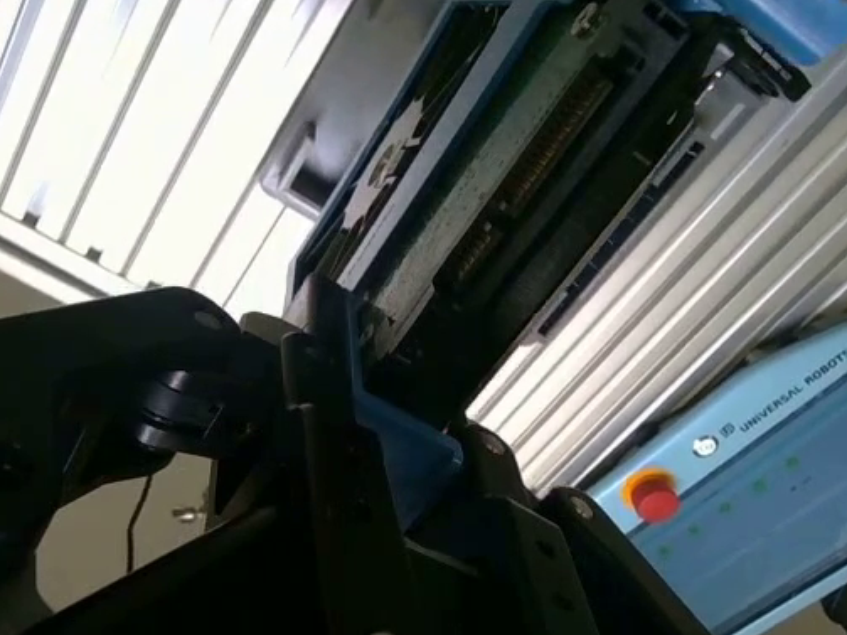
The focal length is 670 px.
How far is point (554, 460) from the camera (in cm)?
49.5
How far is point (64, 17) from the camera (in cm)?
34.2
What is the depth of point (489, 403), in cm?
46.8
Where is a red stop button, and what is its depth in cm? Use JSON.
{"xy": [655, 501], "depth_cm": 45.2}
